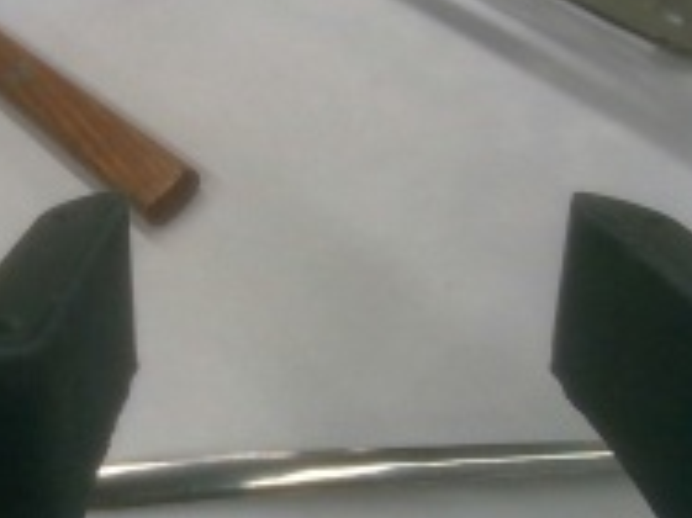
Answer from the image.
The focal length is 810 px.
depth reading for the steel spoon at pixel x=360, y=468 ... 163 mm
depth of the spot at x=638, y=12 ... 194 mm
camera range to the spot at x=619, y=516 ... 158 mm
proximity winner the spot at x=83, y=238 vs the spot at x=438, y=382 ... the spot at x=83, y=238
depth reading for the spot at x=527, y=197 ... 188 mm
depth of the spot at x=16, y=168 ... 202 mm
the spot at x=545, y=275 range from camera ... 180 mm
